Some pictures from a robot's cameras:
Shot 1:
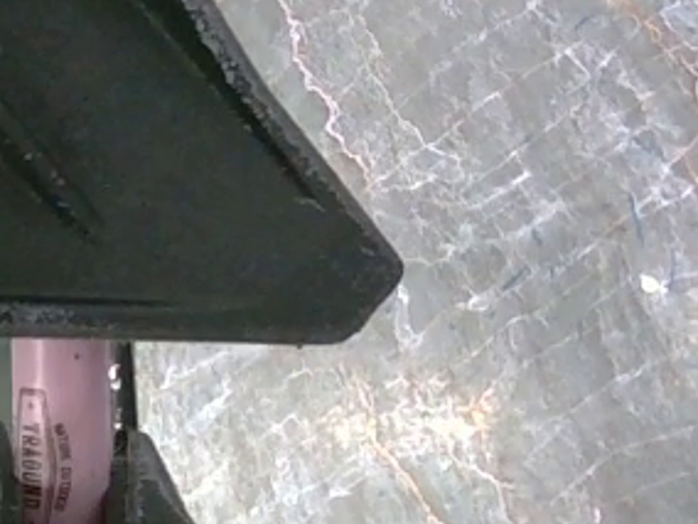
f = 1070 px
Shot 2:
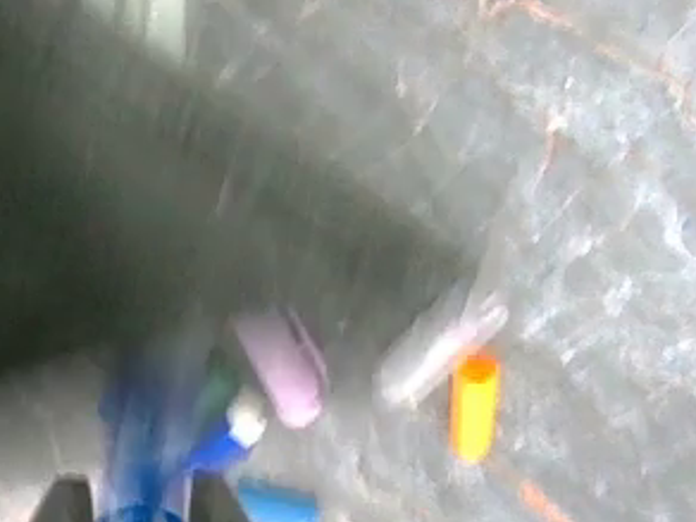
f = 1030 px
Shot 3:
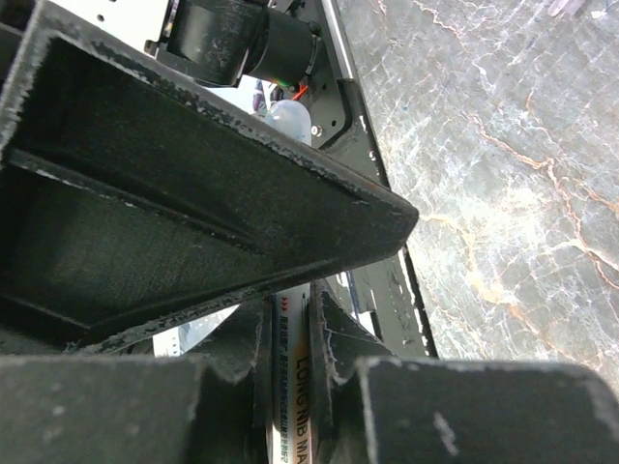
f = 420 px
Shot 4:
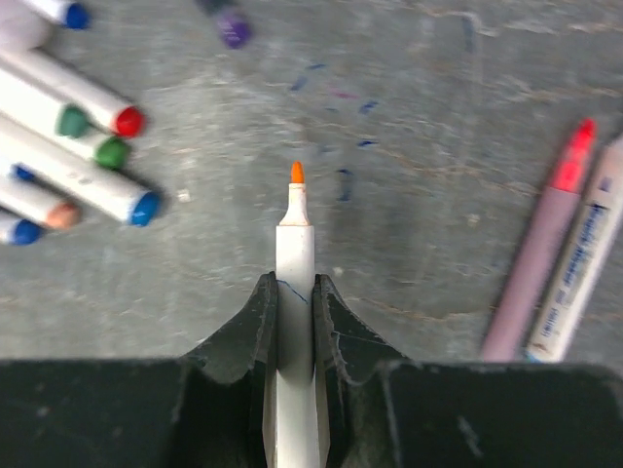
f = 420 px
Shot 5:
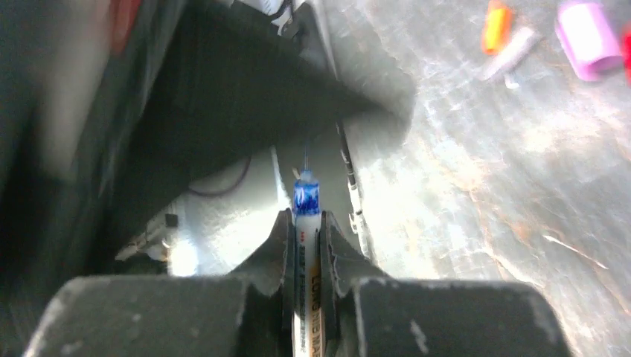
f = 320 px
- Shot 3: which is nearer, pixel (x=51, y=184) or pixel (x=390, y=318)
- pixel (x=51, y=184)
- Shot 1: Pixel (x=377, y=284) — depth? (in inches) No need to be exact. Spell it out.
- five inches
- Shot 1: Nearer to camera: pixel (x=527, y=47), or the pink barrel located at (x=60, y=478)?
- the pink barrel located at (x=60, y=478)
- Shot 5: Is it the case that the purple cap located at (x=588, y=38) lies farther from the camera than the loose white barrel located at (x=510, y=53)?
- no
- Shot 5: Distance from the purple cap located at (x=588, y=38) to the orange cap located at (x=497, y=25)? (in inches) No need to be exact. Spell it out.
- two inches
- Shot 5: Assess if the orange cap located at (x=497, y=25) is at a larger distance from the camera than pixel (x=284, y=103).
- yes
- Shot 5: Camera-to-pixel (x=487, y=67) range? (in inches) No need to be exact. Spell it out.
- nine inches
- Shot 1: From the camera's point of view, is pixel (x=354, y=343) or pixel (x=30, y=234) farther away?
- pixel (x=354, y=343)
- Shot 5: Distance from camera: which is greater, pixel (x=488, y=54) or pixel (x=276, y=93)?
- pixel (x=488, y=54)
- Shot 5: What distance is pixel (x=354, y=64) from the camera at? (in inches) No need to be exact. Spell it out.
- thirteen inches
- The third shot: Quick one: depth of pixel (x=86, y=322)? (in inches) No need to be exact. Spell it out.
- four inches
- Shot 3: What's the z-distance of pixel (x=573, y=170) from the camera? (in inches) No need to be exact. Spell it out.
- nine inches
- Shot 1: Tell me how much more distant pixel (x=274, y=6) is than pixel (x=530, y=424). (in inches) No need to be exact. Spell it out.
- three inches
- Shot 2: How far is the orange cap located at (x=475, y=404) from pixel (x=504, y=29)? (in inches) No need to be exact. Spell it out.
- four inches
